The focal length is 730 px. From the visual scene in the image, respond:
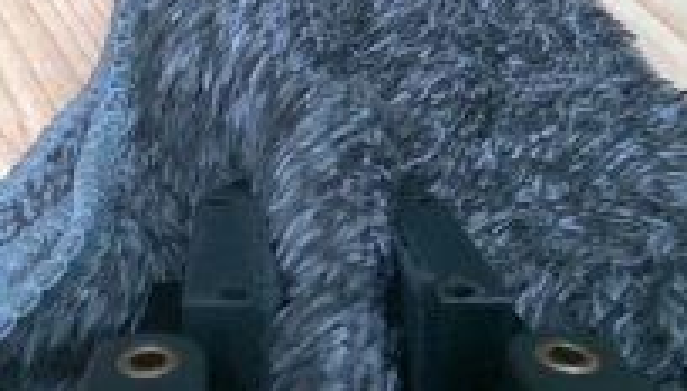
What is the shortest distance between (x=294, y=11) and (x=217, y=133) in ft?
0.069

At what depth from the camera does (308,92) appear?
0.318ft

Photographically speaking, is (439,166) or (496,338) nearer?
(496,338)

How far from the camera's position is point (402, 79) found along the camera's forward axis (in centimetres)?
11.1

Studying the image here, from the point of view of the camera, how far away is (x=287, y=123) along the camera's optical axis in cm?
9.6

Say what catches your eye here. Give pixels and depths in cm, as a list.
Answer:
- grey fluffy cloth (486, 119): 11.6 cm

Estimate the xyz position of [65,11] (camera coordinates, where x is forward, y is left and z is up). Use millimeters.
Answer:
(135, 53, 35)

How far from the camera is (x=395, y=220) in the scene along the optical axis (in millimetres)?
92

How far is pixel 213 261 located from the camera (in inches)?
3.11

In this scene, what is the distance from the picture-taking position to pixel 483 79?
119mm

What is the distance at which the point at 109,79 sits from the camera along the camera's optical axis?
97 mm

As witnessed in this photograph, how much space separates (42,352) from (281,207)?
3.4cm

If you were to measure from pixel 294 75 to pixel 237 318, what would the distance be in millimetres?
38

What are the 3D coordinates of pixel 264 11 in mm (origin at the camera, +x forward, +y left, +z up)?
(102, 11, 26)

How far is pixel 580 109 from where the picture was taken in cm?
12.0

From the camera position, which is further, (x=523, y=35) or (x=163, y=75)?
(x=523, y=35)

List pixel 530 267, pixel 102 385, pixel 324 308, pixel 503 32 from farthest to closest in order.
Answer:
pixel 503 32 > pixel 530 267 > pixel 324 308 > pixel 102 385
